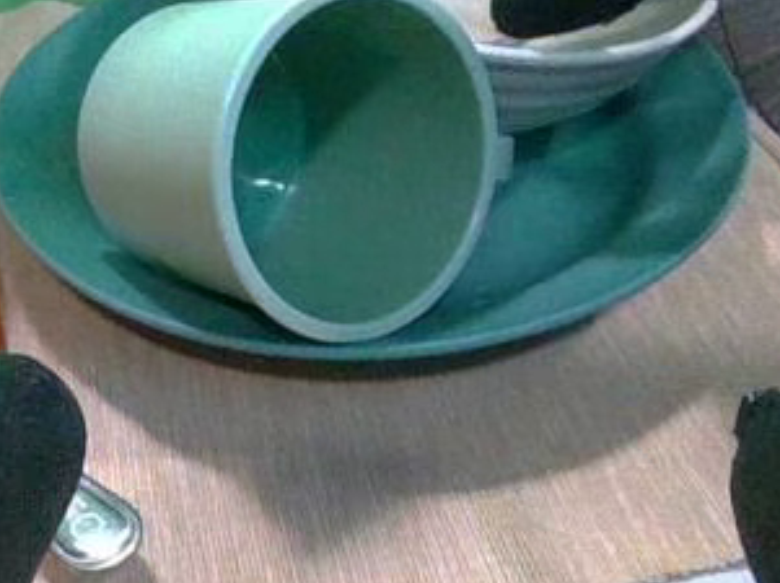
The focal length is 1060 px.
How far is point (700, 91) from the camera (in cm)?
31.5
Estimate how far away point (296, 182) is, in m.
0.294
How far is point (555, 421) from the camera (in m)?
0.263
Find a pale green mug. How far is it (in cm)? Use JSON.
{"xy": [296, 148], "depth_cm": 29.1}
